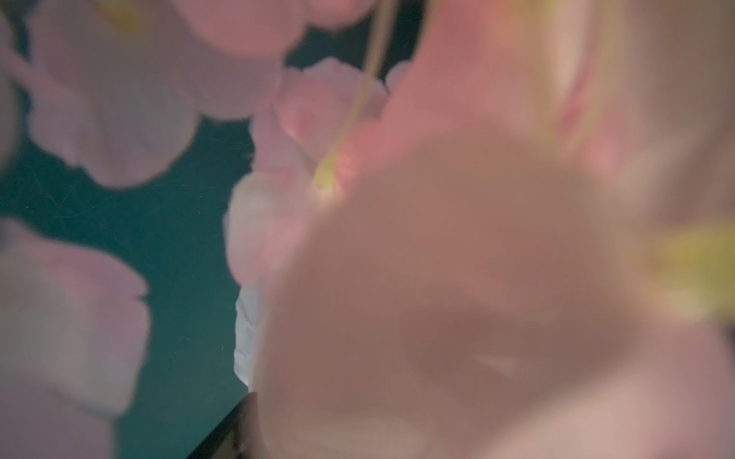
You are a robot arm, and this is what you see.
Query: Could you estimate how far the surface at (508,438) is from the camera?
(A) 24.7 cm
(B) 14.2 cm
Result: (B) 14.2 cm
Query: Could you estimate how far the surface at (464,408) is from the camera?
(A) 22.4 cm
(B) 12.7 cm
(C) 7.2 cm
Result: (B) 12.7 cm
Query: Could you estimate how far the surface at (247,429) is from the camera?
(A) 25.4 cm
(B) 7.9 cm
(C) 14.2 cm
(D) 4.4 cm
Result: (B) 7.9 cm
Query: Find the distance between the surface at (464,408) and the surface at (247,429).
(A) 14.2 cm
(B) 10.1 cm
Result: (B) 10.1 cm
